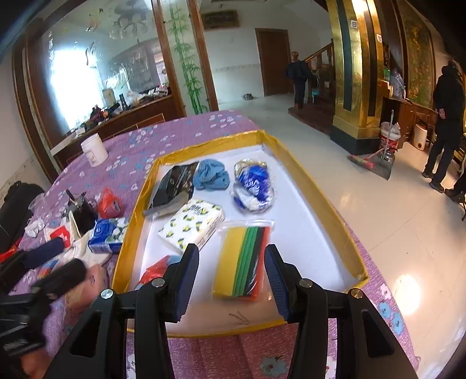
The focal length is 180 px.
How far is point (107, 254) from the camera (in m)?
0.214
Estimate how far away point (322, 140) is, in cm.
195.4
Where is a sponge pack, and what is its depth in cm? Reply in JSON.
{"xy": [243, 261], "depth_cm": 16.1}
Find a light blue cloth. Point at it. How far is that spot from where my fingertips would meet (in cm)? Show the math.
Where the fingertips would meet: pixel (231, 250), depth ≈ 12.9 cm
Light blue cloth: pixel (211, 174), depth ≈ 27.1 cm
Ahead = object depth - fingertip depth = 27.1 - 12.9 = 14.2 cm
Right of the fingertips ≈ -2.9 cm
Down from the fingertips ≈ -7.7 cm
Distance = √(ahead² + right² + down²) = √(14.2² + (-2.9)² + (-7.7)²) = 16.4 cm
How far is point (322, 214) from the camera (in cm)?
18.4
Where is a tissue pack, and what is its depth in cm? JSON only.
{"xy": [192, 224], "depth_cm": 20.4}
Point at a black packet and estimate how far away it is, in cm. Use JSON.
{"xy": [175, 186], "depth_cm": 25.5}
